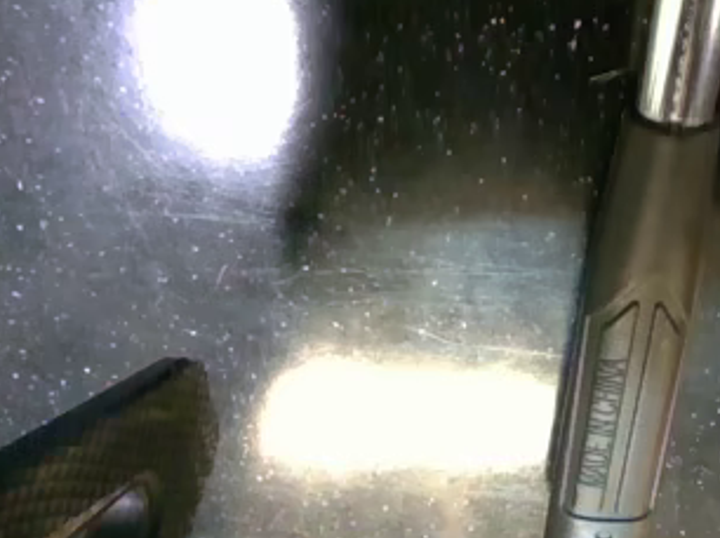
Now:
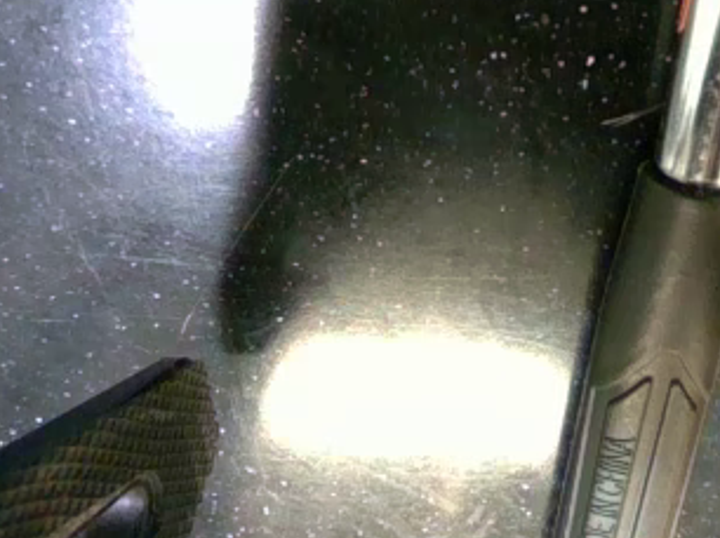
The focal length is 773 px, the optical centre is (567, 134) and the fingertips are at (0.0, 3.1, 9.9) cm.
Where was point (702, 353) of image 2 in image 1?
[681, 277]
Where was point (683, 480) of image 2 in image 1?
[670, 401]
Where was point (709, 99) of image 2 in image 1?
[679, 47]
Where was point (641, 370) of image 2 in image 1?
[628, 295]
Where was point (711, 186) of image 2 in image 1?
[684, 124]
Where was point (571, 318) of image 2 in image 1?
[566, 261]
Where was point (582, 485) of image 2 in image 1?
[580, 408]
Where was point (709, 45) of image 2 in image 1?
out of view
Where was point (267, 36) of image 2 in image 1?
[295, 8]
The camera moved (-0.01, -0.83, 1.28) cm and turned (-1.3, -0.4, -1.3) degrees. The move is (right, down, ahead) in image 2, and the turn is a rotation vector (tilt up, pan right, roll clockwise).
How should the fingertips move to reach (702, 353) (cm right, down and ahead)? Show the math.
In image 1: (681, 277)
Lens distortion: small
Without the rotation = (681, 277) rotated by (1.3, 0.4, 1.3) degrees = (683, 262)
Disparity in y = 262 - 353 = -91 px
Pixels from centre = 262 - 134 = 128 px
Depth = (focal length * move down - pixels from centre * move ahead) / disparity = (773 * (-0.83) - 128 * 1.28) / (-91) = (-641.59 - 163.84) / (-91) = -805.43 / (-91) = 8.9 cm
Right of the camera = (x - centre x) * depth / focal length = (702 - 567) * 8.9 / 773 = 1.6 cm
Down from the camera = (y - centre y) * depth / focal length = (353 - 134) * 8.9 / 773 = 2.5 cm
Offset = (right, down, depth) - fingertips = (1.6, 2.5, 8.9) - (0.0, 3.1, 9.9) = (1.6, -0.6, -1.0) cm
Between the fingers? maybe
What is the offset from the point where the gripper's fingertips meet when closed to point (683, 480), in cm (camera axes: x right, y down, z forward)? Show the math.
In image 1: (670, 401)
Lens distortion: small
Without the rotation = (670, 401) rotated by (1.3, 0.4, 1.3) degrees = (669, 384)
Disparity in y = 384 - 480 = -96 px
Pixels from centre = 384 - 134 = 250 px
Depth = (focal length * move down - pixels from centre * move ahead) / disparity = (773 * (-0.83) - 250 * 1.28) / (-96) = (-641.59 - 320) / (-96) = -961.59 / (-96) = 10.0 cm
Right of the camera = (x - centre x) * depth / focal length = (683 - 567) * 10.0 / 773 = 1.5 cm
Down from the camera = (y - centre y) * depth / focal length = (480 - 134) * 10.0 / 773 = 4.5 cm
Offset = (right, down, depth) - fingertips = (1.5, 4.5, 10.0) - (0.0, 3.1, 9.9) = (1.5, 1.4, 0.1) cm
Between the fingers? maybe
